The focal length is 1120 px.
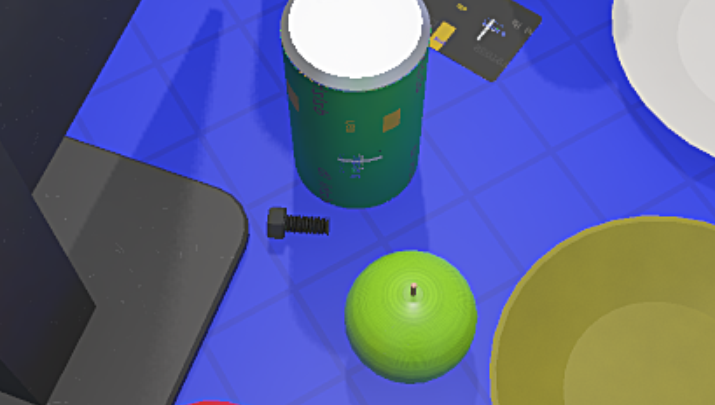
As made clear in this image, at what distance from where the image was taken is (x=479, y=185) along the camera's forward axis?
1.937 ft

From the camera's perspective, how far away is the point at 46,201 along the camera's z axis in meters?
0.576

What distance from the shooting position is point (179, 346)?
54.0 centimetres

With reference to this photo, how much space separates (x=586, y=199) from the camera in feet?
1.925

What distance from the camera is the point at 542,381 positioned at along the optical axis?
533 millimetres

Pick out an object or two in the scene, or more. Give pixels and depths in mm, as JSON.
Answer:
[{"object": "can", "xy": [355, 84], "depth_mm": 477}]

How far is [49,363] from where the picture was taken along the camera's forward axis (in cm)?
51.5

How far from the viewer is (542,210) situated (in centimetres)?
58.4
